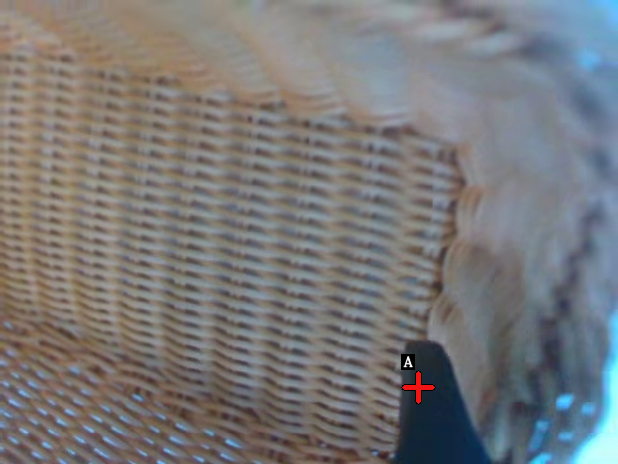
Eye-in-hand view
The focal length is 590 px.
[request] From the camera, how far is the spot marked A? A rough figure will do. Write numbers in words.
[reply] one hundred two millimetres
